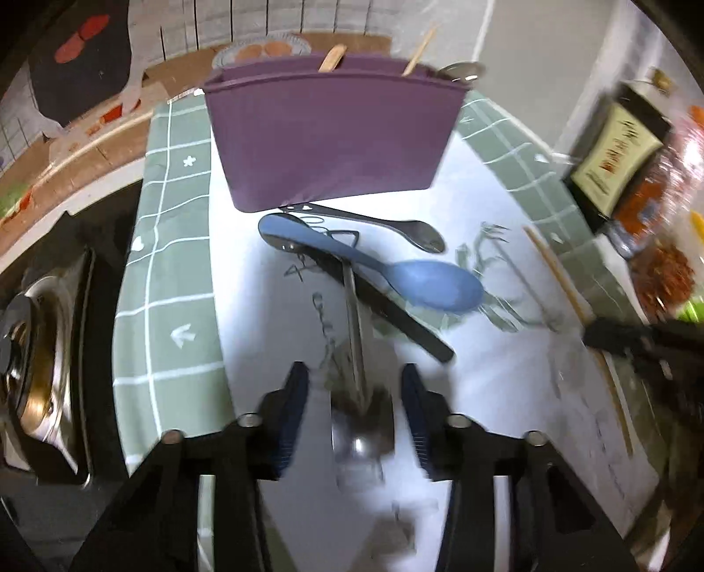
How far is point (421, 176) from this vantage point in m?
0.216

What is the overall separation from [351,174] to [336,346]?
13.0 cm

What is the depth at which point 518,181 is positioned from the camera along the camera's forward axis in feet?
0.841

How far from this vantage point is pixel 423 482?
11.9 centimetres

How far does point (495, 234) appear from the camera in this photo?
0.707 ft

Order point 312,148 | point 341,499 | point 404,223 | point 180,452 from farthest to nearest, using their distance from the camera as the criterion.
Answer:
1. point 404,223
2. point 312,148
3. point 341,499
4. point 180,452

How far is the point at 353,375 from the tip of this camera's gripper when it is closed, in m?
0.017

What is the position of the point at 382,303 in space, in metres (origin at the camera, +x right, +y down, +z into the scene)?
(0.018, 0.004, 0.169)

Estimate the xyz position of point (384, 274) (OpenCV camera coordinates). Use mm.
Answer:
(21, -15, 179)

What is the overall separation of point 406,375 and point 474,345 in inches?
3.07

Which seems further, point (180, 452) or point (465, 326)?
point (465, 326)

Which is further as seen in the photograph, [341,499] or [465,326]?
[465,326]

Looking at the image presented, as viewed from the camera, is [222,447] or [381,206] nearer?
[222,447]

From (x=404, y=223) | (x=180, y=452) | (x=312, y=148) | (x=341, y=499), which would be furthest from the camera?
(x=404, y=223)

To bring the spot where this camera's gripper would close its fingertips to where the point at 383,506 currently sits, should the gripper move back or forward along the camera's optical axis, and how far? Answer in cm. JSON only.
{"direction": "back", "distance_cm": 2.0}

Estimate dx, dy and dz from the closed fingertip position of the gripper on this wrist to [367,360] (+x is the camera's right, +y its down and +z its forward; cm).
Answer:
(0.8, 0.1, 2.0)

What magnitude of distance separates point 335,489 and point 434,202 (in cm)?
23.1

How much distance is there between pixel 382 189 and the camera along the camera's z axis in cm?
21.7

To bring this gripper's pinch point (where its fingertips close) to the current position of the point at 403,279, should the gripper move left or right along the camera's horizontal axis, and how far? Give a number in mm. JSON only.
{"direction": "right", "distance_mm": 33}

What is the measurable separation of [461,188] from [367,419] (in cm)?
22.9

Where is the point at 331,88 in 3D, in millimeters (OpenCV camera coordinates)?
(-13, -125, 126)

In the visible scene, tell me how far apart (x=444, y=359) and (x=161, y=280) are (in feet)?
0.634

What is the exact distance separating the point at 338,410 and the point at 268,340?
0.186ft

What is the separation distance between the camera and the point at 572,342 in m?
0.168

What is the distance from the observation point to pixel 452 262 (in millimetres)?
193

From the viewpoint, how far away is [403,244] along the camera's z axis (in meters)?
0.196

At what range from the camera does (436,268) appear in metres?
0.174
